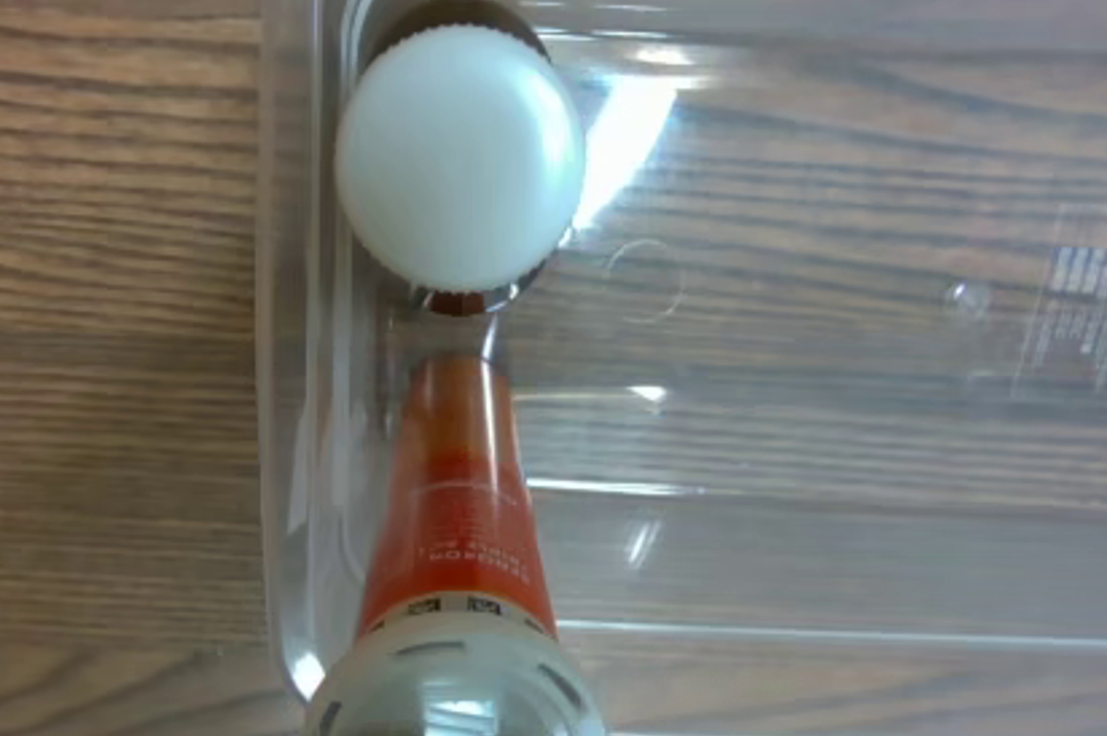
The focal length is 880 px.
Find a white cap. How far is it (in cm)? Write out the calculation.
Location: (460, 132)
Opposite edges: (337, 159), (584, 159)
Span in pixels = 584 - 337 = 247 px
Physical span ≈ 2.8 cm
Depth = focal length * physical span / span in pixels = 880 * 2.8 / 247 = 10.0 cm
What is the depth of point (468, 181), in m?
0.098
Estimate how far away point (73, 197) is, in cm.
20.7
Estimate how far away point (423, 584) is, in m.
0.104
